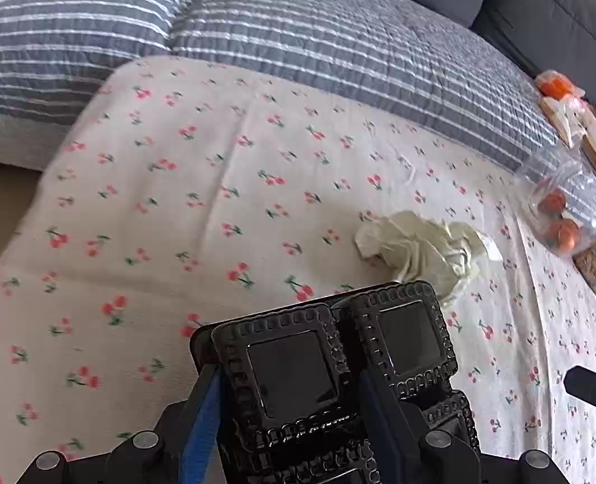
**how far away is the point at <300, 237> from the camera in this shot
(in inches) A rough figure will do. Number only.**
9

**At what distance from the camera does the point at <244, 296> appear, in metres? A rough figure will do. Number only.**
0.19

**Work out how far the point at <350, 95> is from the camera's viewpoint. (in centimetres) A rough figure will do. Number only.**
35

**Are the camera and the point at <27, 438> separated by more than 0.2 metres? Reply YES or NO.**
NO

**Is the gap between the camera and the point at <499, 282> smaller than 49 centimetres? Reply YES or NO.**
YES

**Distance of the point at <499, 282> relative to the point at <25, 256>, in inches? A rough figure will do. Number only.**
14

